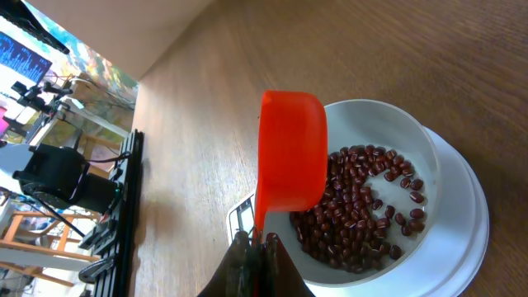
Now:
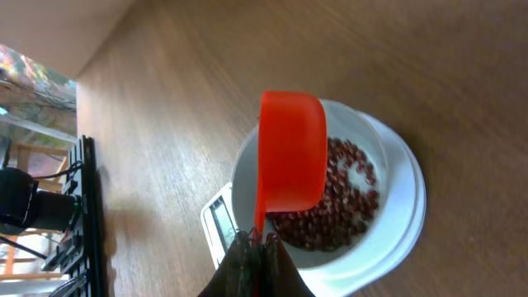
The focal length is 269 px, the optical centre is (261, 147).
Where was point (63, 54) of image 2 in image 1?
[132, 57]
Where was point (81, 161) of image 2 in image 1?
[129, 151]
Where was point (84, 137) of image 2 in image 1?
[136, 131]
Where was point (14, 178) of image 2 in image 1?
[70, 157]
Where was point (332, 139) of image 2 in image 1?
[375, 148]
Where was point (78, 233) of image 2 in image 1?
[115, 218]
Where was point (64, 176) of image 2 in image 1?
[113, 163]
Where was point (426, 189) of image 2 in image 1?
[490, 218]
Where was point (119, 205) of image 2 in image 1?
[154, 196]
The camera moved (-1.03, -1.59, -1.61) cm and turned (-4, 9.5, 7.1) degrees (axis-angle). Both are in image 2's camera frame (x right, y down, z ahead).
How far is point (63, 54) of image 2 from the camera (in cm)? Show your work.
In image 1: (132, 57)
Lens distortion: small
Corrected for the turn = (132, 57) rotated by (4, -9.5, -7.1) degrees = (54, 47)
Disparity in x = 54 - 63 = -9 px, too small to triangulate
Depth by eye ≈ 79.6 cm
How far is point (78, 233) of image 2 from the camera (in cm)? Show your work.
In image 1: (115, 218)
Lens distortion: small
Corrected for the turn = (115, 218) rotated by (4, -9.5, -7.1) degrees = (65, 227)
Disparity in x = 65 - 78 = -13 px
Pixels from centre = 65 - 261 = -196 px
Depth = (focal length × move right - pixels from centre × move ahead) / disparity = (269 × (-1.03) - (-196) × (-1.61)) / (-13) = (-277.07 - 315.56) / (-13) = -592.63 / (-13) = 45.6 cm
